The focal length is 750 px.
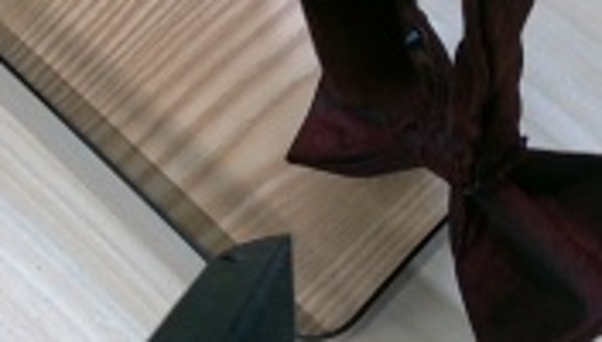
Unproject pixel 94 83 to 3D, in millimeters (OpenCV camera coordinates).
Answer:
(-73, -30, 288)

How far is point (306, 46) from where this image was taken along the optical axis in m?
0.280

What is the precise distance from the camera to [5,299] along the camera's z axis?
277 mm

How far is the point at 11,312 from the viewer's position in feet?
0.901

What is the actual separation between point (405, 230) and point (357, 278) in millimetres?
23

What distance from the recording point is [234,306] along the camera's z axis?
8.1cm

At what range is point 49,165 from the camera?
11.42 inches

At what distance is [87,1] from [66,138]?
0.052 metres

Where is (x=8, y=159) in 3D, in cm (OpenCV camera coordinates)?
(-10.5, -0.3, 29.4)

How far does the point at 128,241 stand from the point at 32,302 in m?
0.039

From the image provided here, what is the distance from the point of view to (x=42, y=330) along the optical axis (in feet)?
0.888

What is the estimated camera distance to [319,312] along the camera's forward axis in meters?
0.249

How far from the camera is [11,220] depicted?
0.286 meters

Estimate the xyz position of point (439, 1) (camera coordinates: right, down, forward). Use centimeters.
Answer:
(5.3, -6.3, 28.0)

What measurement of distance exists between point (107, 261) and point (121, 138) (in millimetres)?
44

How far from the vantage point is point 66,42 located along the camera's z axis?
295 mm
